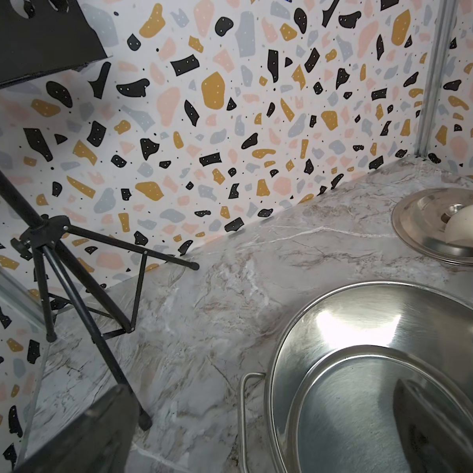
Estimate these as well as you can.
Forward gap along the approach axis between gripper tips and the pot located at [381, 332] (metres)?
roughly 0.236 m
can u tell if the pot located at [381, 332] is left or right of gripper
right
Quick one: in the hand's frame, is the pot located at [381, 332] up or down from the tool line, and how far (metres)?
down: 0.199 m
